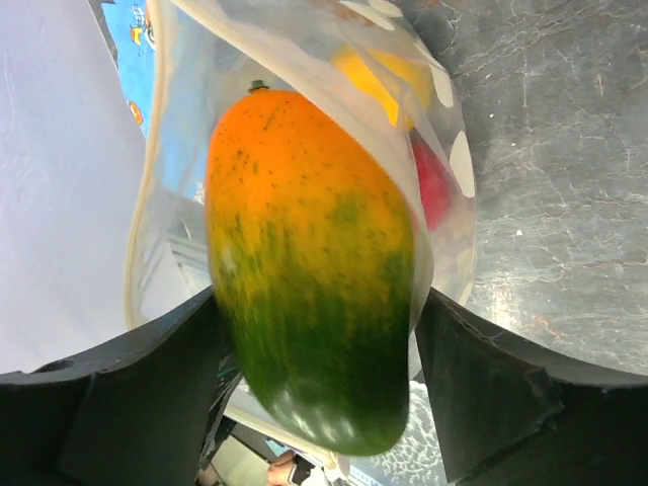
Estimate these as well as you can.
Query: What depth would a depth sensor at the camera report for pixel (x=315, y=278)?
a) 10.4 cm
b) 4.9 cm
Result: a
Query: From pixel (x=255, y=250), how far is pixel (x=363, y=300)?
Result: 3.2 cm
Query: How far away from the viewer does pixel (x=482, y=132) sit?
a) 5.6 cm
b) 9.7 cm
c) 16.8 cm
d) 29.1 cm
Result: d
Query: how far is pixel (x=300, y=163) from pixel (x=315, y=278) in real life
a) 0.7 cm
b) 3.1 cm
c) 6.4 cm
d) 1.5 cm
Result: b
